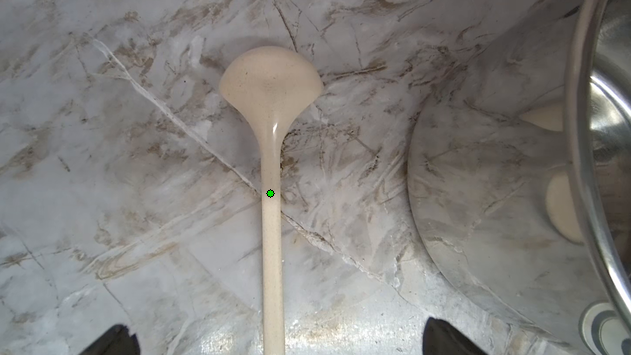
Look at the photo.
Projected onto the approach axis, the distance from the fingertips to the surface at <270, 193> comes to 14.4 cm.
